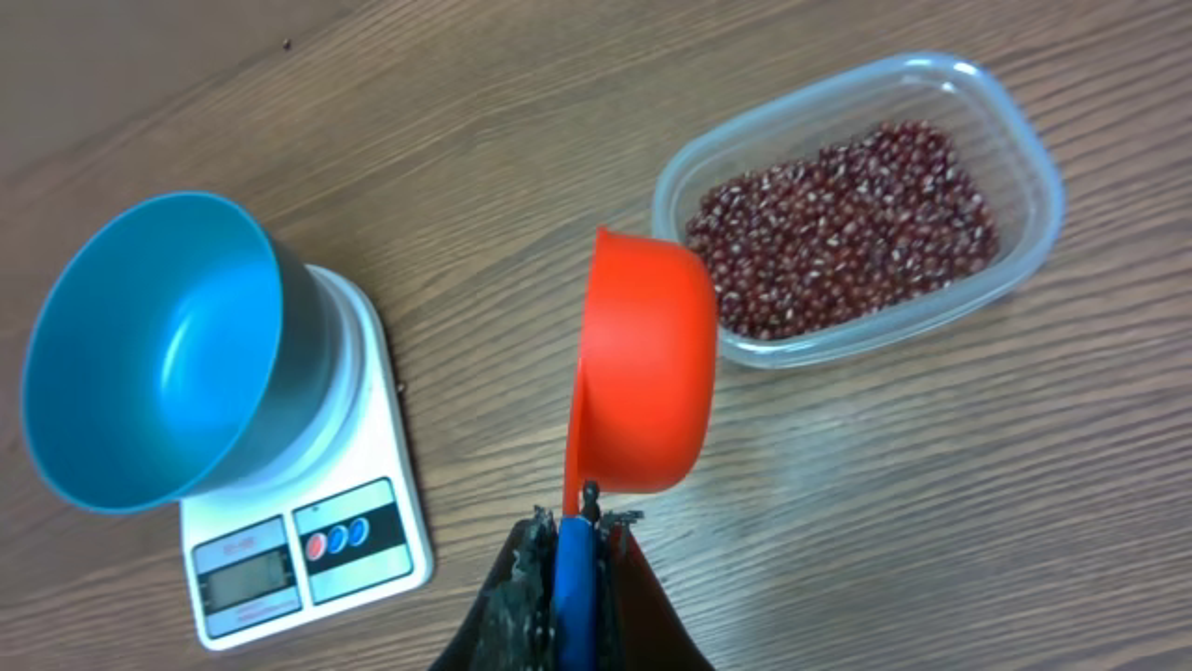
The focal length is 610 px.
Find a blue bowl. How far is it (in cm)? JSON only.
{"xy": [179, 360], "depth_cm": 37.7}
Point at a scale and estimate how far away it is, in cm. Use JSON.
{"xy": [304, 537], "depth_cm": 34.9}
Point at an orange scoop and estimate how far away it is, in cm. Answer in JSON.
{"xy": [643, 425], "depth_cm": 11.5}
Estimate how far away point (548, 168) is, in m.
0.39
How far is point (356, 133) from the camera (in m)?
0.45
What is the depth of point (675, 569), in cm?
31.0
